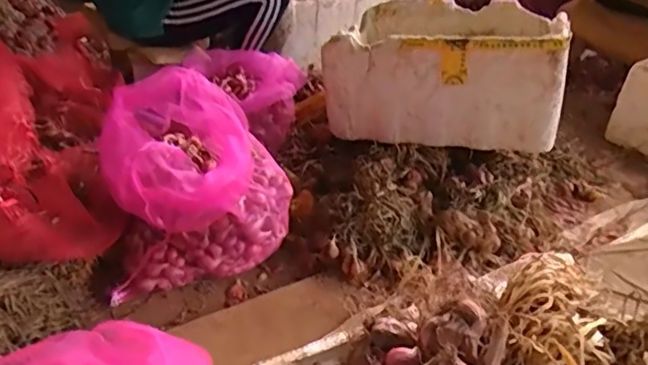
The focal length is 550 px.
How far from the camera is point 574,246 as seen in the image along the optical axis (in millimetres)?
1282

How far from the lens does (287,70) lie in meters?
1.44

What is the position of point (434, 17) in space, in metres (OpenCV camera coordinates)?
(0.322, -0.484, 1.607)

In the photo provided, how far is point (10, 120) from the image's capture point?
1.02 meters

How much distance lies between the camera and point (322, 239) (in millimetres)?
1170

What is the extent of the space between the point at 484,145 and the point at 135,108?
2.746 ft

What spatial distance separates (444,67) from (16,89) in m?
0.93

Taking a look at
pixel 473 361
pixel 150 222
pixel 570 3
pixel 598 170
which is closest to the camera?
pixel 473 361

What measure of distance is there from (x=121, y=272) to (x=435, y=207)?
70.9 cm

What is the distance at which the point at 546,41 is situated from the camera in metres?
1.20

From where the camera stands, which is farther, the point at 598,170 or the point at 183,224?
the point at 598,170

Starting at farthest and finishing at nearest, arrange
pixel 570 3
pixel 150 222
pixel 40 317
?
pixel 570 3, pixel 150 222, pixel 40 317

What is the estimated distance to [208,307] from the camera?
1.06 m

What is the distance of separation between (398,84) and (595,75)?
1.25 m

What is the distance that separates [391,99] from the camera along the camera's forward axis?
138.0 centimetres

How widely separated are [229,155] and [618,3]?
1826 millimetres

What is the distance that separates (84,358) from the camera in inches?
25.72

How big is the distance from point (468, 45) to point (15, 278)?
102.3cm

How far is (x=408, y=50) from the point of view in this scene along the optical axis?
1.30m

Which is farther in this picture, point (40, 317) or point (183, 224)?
point (183, 224)

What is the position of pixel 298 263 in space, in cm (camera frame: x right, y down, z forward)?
(-5.4, 17.5, 118.3)

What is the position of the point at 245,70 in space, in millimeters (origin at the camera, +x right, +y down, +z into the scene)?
(-208, -297, 1461)

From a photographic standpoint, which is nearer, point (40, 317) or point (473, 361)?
point (473, 361)
